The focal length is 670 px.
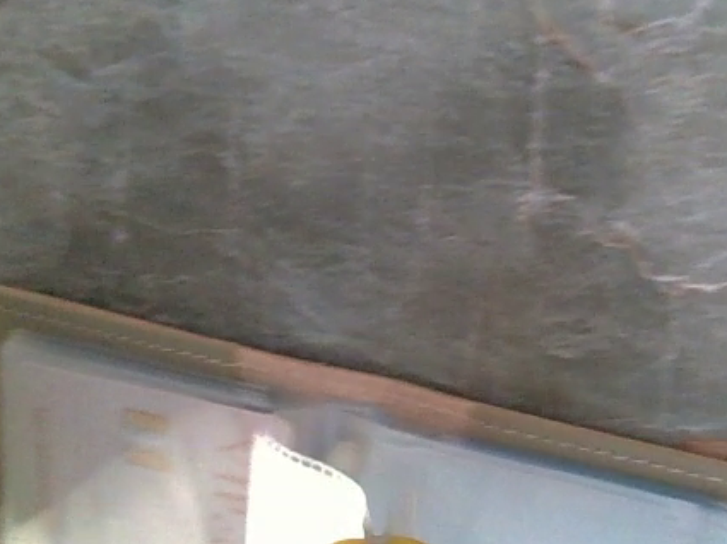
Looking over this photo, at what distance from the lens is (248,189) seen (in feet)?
0.385

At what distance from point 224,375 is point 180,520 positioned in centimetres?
3.2

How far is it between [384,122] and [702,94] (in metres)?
0.048

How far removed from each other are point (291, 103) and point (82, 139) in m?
0.040

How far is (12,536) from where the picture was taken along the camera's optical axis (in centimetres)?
14.2

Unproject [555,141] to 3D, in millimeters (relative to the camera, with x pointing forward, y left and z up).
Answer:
(104, -30, 20)

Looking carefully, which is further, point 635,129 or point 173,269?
point 173,269

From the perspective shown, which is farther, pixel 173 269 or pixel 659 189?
pixel 173 269

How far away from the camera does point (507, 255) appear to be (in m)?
0.109

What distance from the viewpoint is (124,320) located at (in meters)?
0.129

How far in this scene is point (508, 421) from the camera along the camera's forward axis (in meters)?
0.115

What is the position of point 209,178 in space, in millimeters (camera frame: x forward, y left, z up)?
(119, 27, 16)

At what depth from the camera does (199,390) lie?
0.413 feet

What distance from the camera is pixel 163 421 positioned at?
5.05 inches

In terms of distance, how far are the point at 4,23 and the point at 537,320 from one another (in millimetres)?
106

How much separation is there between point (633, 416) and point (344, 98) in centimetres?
7.1

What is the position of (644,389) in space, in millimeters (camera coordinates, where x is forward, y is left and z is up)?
(109, -47, -19)

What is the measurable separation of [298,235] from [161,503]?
0.201ft

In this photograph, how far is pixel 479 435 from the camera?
11.7 centimetres

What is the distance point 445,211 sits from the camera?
110 mm
